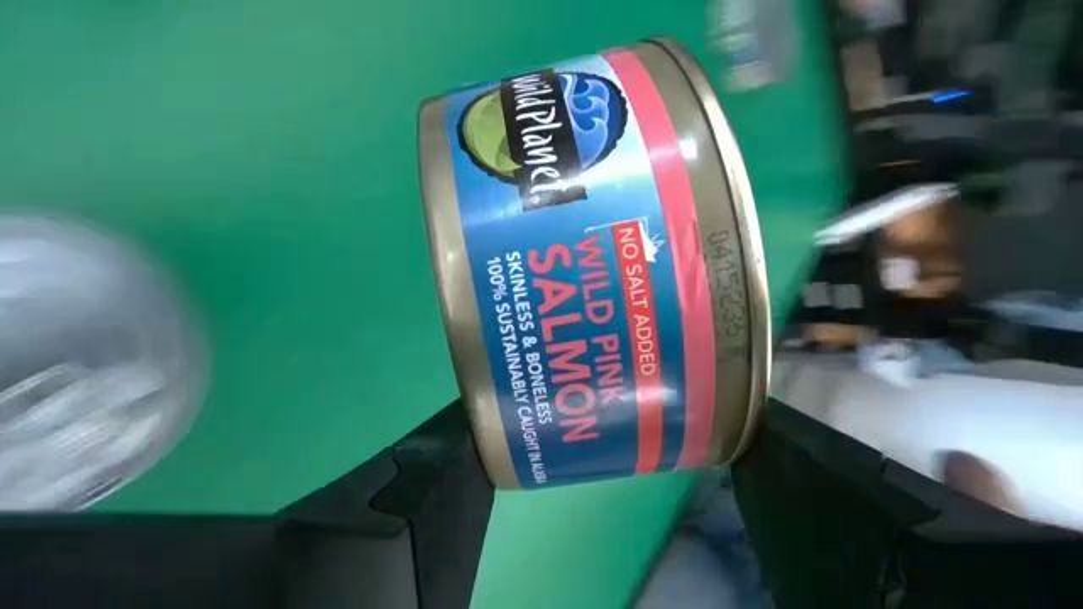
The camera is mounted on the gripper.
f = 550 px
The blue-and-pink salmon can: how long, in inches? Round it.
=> I'd put the blue-and-pink salmon can at 3 inches.
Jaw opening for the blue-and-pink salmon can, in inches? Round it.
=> Somewhere near 2 inches.
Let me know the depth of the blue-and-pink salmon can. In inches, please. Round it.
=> Looks like 3 inches.
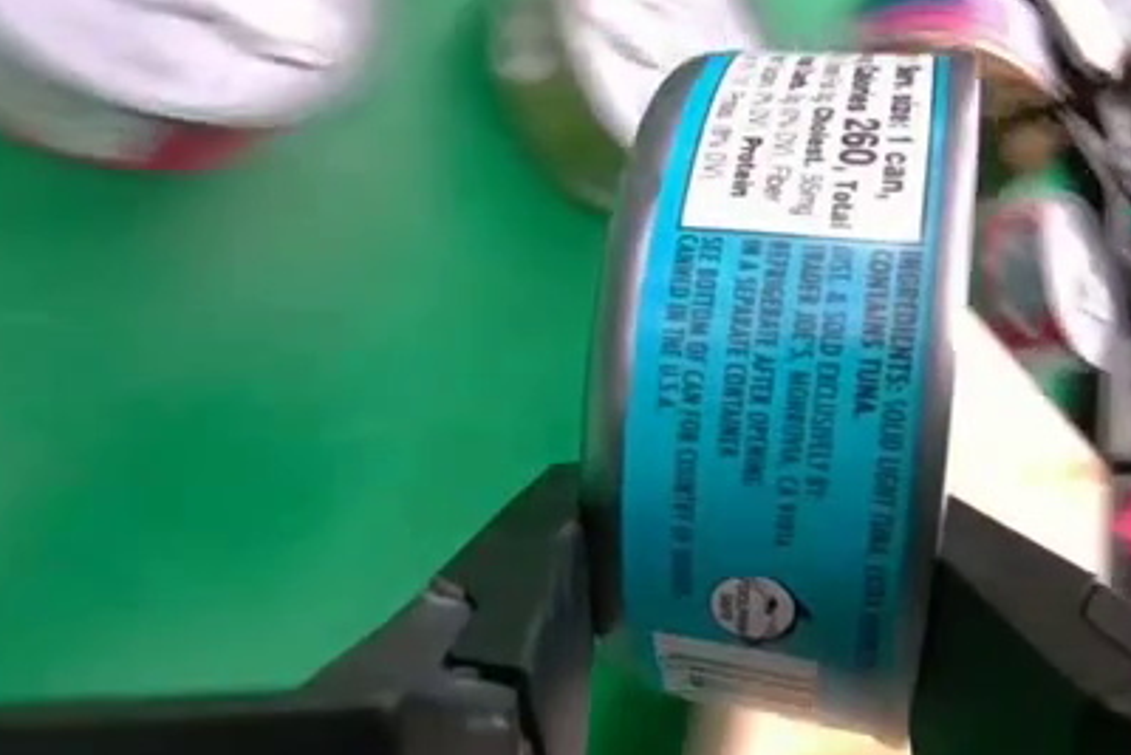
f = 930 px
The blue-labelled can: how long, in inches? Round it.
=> I'd put the blue-labelled can at 3 inches.
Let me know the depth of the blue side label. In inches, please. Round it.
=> Looks like 3 inches.
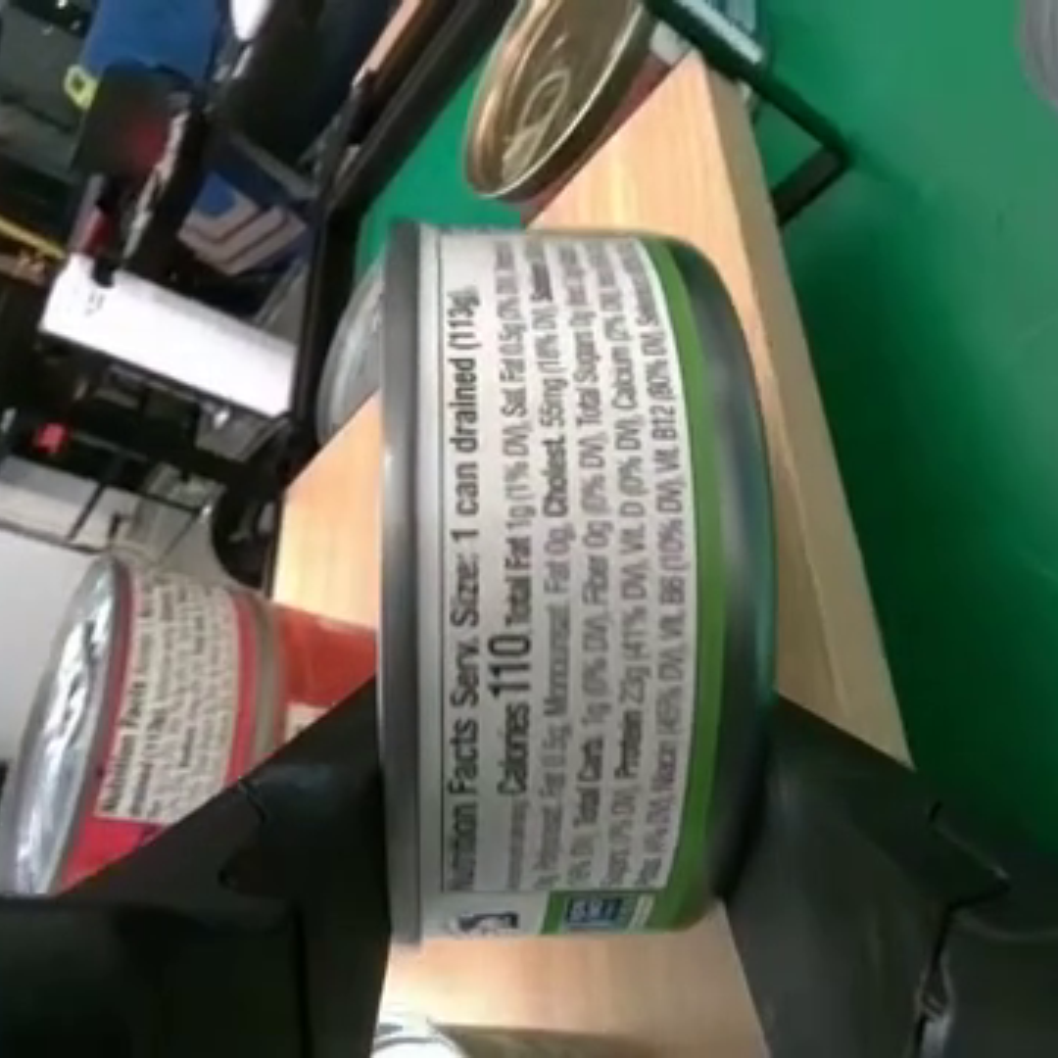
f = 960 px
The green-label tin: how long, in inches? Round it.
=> I'd put the green-label tin at 3 inches.
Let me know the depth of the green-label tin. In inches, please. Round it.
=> Looks like 3 inches.
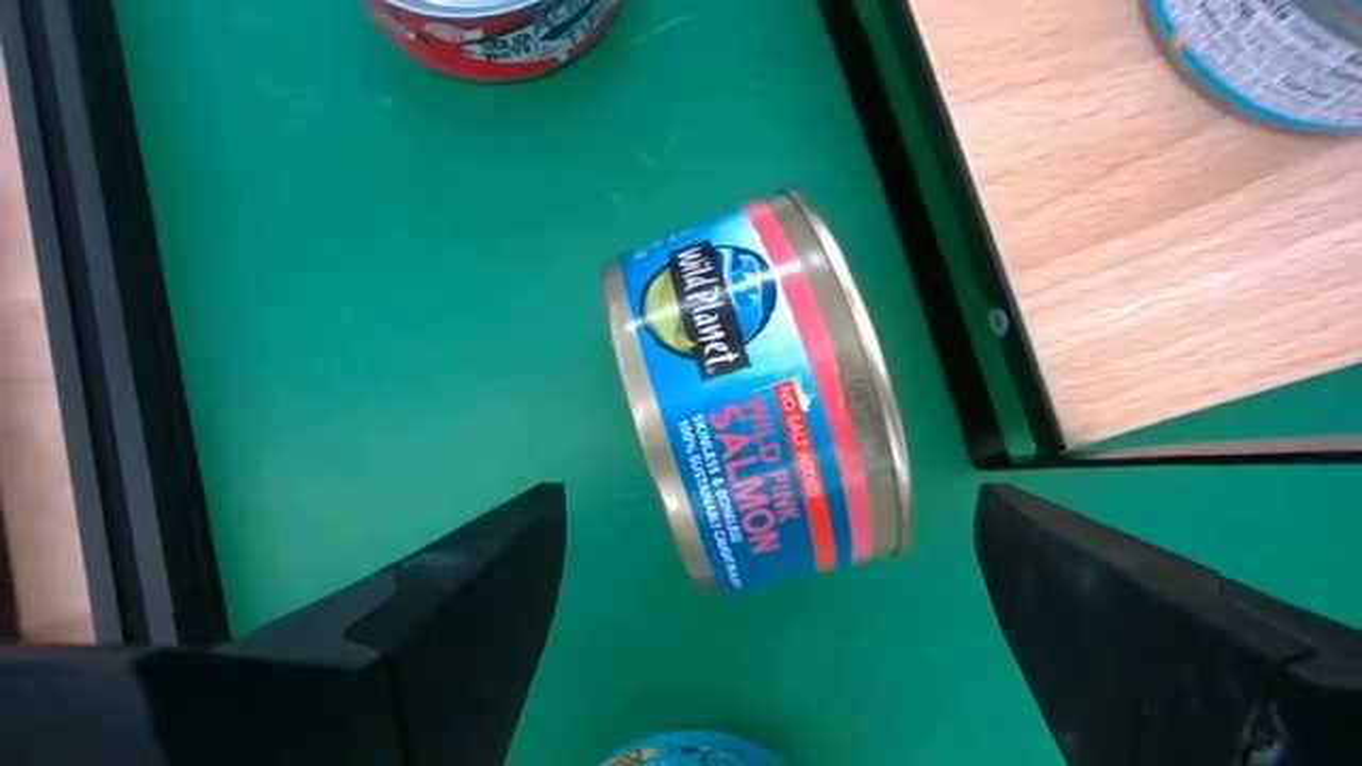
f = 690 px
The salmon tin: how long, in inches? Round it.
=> I'd put the salmon tin at 3 inches.
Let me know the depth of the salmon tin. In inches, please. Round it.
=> Looks like 5 inches.
